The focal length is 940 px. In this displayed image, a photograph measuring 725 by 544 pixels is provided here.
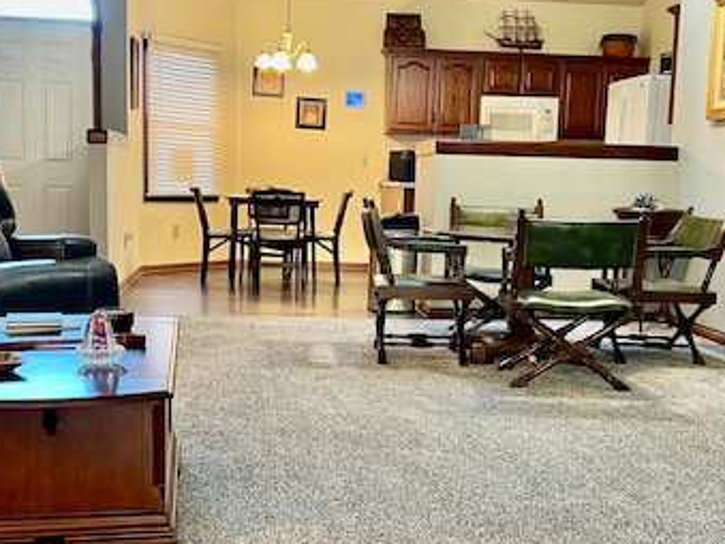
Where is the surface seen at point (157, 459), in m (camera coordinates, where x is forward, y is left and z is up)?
(2.28, 0.50, -0.46)

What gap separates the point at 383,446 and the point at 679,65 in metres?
4.30

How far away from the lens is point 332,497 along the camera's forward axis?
273 cm

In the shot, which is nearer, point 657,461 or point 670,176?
point 657,461

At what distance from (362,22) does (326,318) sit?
484cm

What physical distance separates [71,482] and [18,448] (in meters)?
0.15

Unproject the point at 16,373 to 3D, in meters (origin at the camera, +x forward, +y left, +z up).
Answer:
(2.34, 0.86, -0.25)

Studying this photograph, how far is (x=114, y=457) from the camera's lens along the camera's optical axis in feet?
7.42

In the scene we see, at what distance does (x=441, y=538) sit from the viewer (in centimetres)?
244

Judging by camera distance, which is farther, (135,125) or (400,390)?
(135,125)

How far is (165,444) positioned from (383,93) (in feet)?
26.7

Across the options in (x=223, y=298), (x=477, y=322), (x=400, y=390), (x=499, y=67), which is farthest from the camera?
(x=499, y=67)

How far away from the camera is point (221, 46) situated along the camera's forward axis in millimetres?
9802

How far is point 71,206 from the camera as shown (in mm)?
7914

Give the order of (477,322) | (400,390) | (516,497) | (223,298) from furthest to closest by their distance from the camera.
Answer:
(223,298), (477,322), (400,390), (516,497)

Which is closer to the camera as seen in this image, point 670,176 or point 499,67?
point 670,176

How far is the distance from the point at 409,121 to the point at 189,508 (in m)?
7.66

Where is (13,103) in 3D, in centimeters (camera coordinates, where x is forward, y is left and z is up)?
(779, 284, 136)

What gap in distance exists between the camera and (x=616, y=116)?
8995 mm

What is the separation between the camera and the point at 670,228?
236 inches

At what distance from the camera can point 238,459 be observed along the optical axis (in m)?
3.08

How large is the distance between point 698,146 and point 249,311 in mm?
3173

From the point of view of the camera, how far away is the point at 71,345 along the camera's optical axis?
2.68 meters
